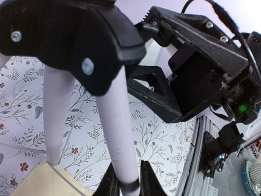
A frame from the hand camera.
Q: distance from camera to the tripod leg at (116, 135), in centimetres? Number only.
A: 5.6
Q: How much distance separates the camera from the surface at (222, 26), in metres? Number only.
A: 0.409
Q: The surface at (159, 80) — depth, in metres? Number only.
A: 0.143
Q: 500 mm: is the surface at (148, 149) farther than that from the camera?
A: no
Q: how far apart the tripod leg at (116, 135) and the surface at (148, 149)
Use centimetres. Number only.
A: 29.7
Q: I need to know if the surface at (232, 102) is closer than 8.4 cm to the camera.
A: no
